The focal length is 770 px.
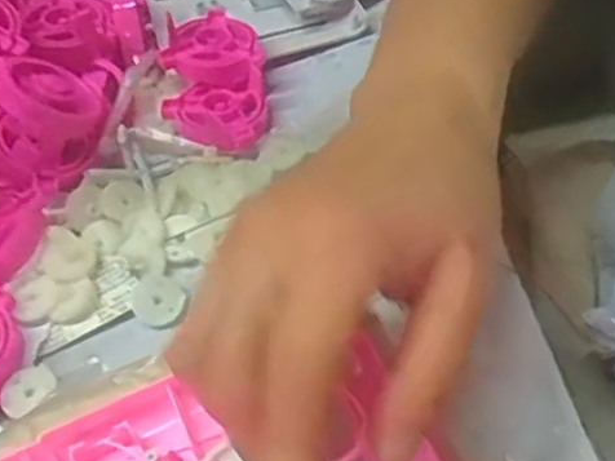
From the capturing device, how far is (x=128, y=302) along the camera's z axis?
0.353 m

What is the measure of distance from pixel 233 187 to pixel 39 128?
9.3 centimetres

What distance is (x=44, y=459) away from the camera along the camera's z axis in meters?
0.280

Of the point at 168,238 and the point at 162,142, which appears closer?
the point at 168,238

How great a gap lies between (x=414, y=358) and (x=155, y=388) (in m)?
0.111

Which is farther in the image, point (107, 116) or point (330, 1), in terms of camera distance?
point (330, 1)

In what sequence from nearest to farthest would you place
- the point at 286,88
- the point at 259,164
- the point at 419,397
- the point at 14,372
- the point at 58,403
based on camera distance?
1. the point at 419,397
2. the point at 58,403
3. the point at 14,372
4. the point at 259,164
5. the point at 286,88

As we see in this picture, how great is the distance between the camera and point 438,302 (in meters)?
0.218

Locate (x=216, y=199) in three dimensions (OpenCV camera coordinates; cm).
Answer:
(-4.4, -1.5, 38.4)

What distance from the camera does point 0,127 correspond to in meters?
0.389

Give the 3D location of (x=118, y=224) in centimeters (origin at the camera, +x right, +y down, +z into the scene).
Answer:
(-9.1, -0.3, 38.2)

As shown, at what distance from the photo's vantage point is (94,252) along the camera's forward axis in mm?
368

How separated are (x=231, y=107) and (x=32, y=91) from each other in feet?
0.318

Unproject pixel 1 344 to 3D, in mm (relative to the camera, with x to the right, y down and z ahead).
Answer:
(-130, 48, 341)

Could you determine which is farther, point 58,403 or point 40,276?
point 40,276

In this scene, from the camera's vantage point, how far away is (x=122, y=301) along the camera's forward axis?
1.164ft

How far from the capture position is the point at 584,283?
1.307 ft

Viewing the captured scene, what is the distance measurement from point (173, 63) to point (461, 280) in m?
0.252

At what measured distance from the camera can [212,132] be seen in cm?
40.0

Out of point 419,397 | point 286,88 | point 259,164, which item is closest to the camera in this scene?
point 419,397

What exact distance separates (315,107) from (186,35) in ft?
0.260

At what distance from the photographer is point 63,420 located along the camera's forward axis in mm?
286

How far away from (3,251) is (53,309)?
3.6 centimetres
